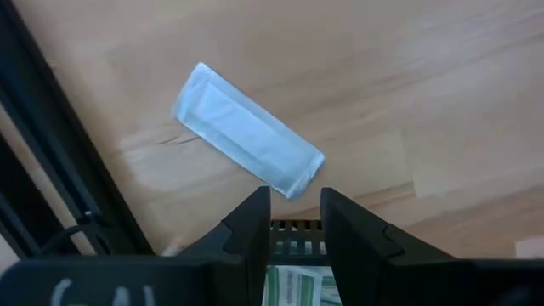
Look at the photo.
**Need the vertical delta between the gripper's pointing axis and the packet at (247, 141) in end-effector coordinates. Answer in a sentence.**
Measured in the wrist cam image, the packet at (247, 141)'s vertical distance from the end effector's aim line is 7 mm up.

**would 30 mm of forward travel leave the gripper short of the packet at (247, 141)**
Yes.

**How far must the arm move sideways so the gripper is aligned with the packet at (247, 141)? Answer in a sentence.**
The side-to-side move that centers the gripper on the packet at (247, 141) is 26 mm to the left.

